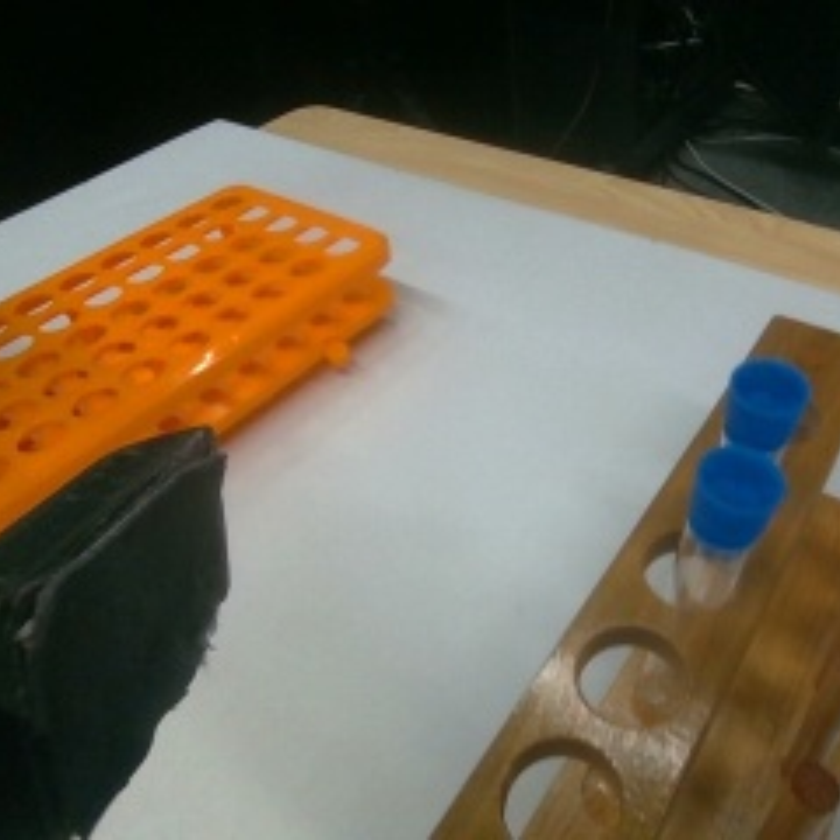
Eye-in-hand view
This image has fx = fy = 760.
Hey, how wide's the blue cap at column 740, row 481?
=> Around 1.5 cm
